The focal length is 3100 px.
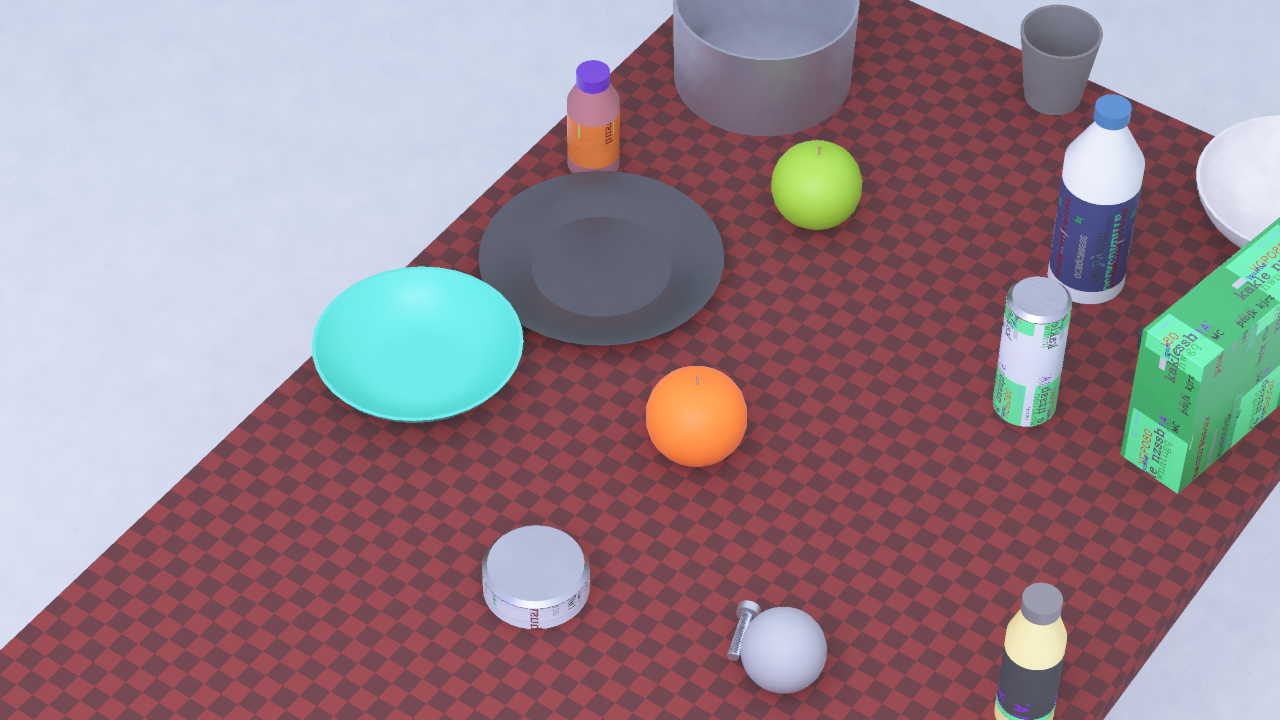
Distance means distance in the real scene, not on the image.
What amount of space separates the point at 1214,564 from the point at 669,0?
6.041ft

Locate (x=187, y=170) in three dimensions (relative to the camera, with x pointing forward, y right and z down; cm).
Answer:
(395.9, -57.7, -24.2)

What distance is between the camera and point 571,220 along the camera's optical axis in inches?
108.43

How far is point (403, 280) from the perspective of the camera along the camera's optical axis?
2667 millimetres

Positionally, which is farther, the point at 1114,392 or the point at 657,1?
the point at 657,1

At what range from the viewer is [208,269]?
151.14 inches

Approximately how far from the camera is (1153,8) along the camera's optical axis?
4187 millimetres

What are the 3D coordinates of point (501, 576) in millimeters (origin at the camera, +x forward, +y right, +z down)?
(2440, -109, 170)

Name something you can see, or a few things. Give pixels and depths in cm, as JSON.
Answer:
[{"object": "can", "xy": [1031, 351], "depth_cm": 252.4}, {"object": "cup", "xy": [1058, 56], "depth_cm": 279.5}]

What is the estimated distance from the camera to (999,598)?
247.3 centimetres

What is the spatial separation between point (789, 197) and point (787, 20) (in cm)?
29.1

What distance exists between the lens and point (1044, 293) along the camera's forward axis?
251.7 centimetres

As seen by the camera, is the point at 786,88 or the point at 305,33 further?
the point at 305,33

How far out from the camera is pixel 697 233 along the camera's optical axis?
273.2 centimetres

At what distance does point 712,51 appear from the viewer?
277.9 centimetres

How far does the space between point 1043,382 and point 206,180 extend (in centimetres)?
166.9

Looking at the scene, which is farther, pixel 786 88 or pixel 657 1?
pixel 657 1

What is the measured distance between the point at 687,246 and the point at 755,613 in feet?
1.360
